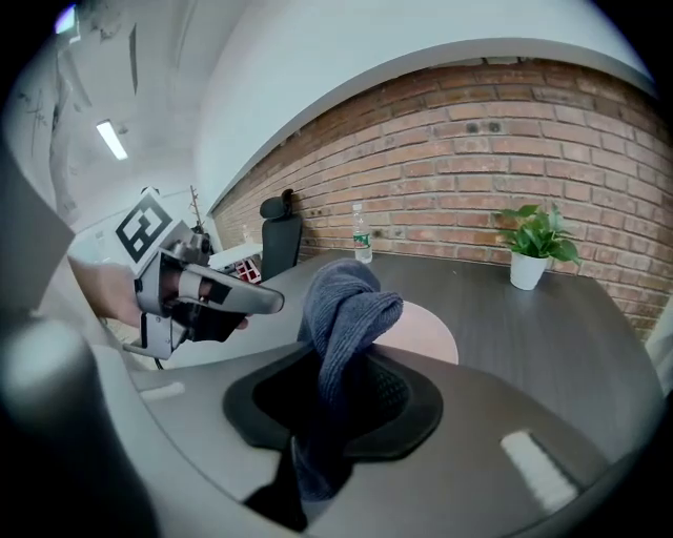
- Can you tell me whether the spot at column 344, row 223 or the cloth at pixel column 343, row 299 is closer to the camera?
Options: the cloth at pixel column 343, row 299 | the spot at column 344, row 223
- the cloth at pixel column 343, row 299
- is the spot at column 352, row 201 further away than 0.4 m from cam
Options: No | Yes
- Yes
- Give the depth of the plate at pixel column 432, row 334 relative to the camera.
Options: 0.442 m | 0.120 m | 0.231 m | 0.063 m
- 0.231 m
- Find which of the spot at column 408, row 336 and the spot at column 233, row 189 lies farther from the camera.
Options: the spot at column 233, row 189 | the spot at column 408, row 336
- the spot at column 233, row 189
